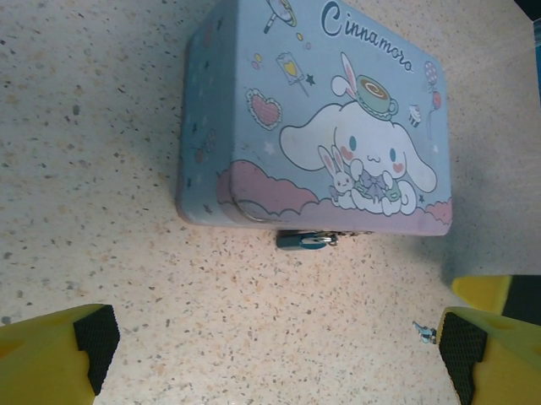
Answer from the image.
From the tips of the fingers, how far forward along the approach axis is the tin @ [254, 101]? About 0.081 m.
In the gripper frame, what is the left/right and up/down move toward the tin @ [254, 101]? 0.010 m left and 0.047 m up.
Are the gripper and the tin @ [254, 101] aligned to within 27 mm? No.
